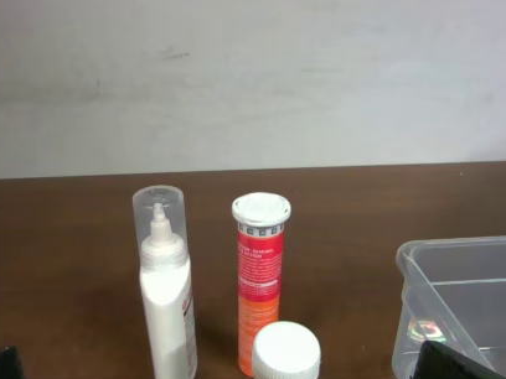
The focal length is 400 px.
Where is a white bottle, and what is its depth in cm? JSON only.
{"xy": [165, 271], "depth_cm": 24.3}
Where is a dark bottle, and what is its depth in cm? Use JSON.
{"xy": [287, 351], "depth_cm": 17.5}
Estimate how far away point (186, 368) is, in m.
0.276
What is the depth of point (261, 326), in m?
0.272
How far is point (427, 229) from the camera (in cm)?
46.7
